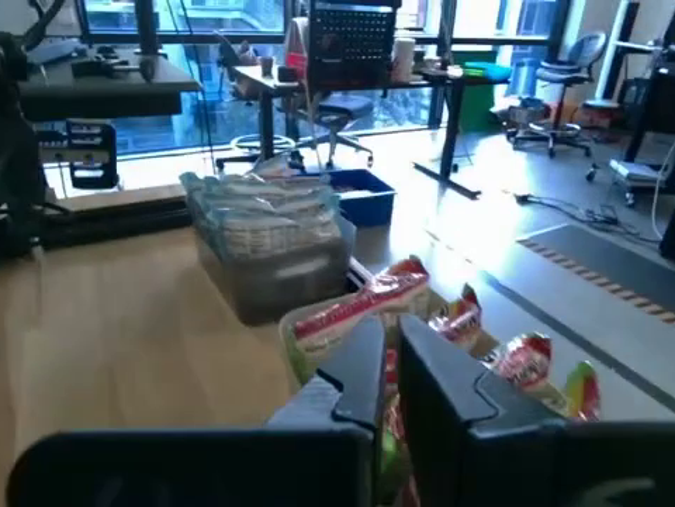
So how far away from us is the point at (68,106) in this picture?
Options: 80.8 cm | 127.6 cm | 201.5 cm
80.8 cm

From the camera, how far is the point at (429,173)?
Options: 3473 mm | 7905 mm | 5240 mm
3473 mm

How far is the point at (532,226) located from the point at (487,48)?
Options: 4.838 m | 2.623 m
2.623 m

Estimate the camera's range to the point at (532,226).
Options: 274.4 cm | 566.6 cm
274.4 cm

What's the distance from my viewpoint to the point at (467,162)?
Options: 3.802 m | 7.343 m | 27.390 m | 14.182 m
3.802 m

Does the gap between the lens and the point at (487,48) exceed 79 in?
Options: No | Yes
Yes

